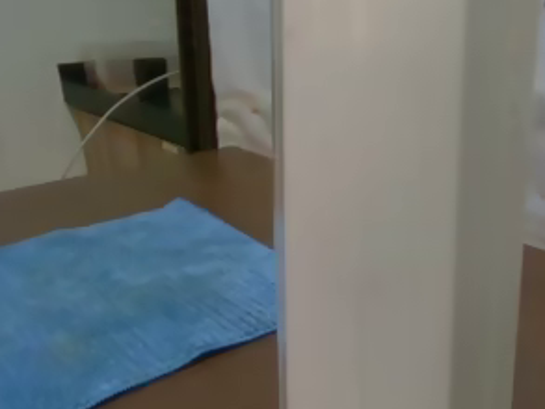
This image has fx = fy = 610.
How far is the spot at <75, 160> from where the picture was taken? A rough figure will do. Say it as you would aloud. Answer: Five feet.
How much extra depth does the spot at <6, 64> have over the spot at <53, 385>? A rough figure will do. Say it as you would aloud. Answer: Four feet.
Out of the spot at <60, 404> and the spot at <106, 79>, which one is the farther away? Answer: The spot at <106, 79>.
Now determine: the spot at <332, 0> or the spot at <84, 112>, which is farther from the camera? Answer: The spot at <84, 112>.
